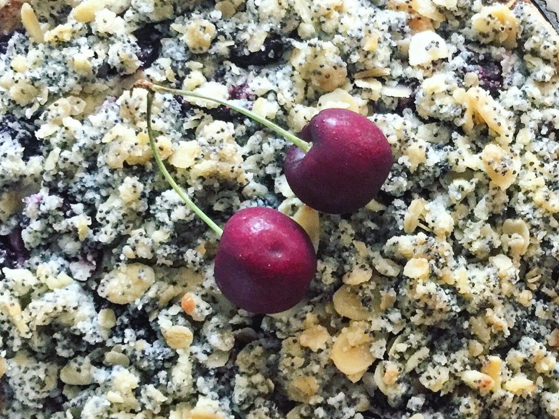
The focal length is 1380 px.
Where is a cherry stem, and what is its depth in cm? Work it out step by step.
Position in the image: (233, 108)
Opposite edges: (143, 79), (311, 145)
Size in pixels = √((311 - 143)² + (145 - 79)²) = 180 px
Physical size ≈ 4.1 cm
Depth = focal length × physical size / size in pixels = 1380 × 4.1 / 180 = 31.4 cm
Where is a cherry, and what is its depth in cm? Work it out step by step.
Position in the image: (338, 162)
Opposite edges: (304, 201), (373, 122)
Size in pixels = √((373 - 304)² + (201 - 122)²) = 105 px
Physical size ≈ 2.5 cm
Depth = focal length × physical size / size in pixels = 1380 × 2.5 / 105 = 32.9 cm
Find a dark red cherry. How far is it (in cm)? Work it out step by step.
Position in the image: (264, 260)
Opposite edges: (249, 207), (277, 312)
Size in pixels = √((277 - 249)² + (312 - 207)²) = 109 px
Physical size ≈ 2.5 cm
Depth = focal length × physical size / size in pixels = 1380 × 2.5 / 109 = 31.7 cm
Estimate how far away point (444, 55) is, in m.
0.353
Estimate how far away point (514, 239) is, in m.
0.349
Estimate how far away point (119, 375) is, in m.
0.334
